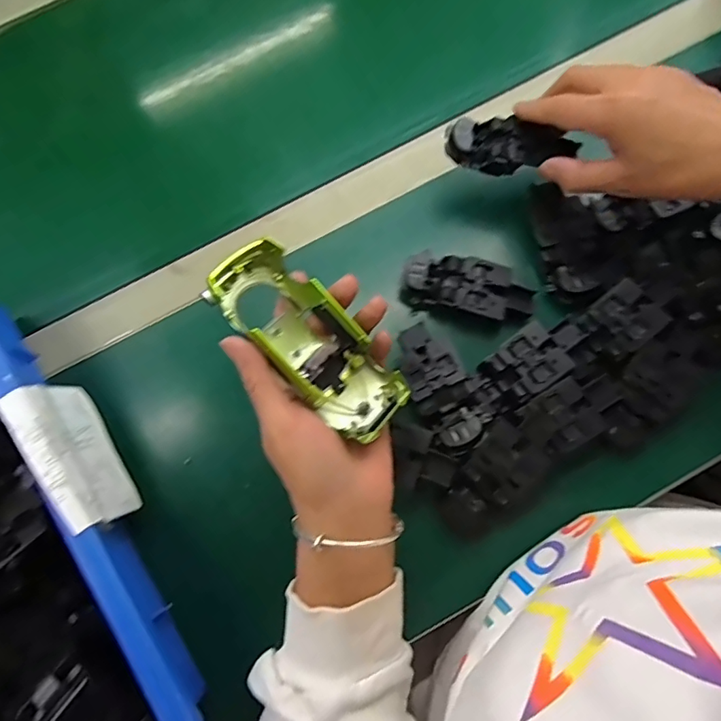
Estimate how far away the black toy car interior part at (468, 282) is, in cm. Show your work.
Endpoints: (401, 276), (533, 297)
True span ≈ 10.2 cm
Apparent span = √((533 - 401)² + (297 - 276)²) = 134 px
Focal length ≈ 510 px
Depth = focal length · true span / apparent span = 510 · 10.2 / 134 = 38.8 cm
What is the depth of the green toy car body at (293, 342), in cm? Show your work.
Endpoints: (227, 257), (387, 423)
True span ≈ 14.2 cm
Apparent span = √((387 - 227)² + (423 - 257)²) = 231 px
Depth = focal length · true span / apparent span = 510 · 14.2 / 231 = 31.4 cm
